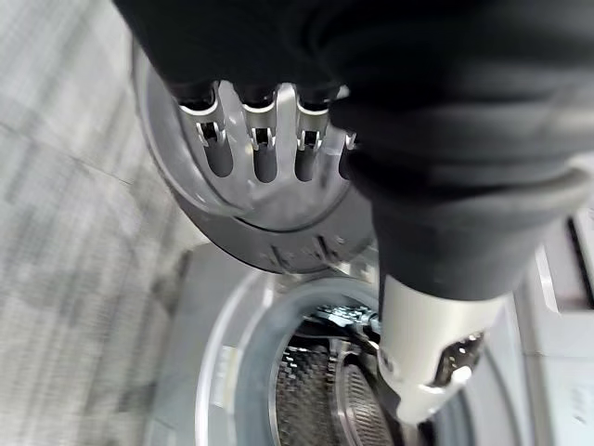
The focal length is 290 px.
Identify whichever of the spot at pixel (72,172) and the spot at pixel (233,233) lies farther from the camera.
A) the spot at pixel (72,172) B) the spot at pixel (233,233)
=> A
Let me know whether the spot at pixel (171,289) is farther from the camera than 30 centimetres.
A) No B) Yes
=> B
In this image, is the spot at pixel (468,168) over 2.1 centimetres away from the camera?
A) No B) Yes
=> B
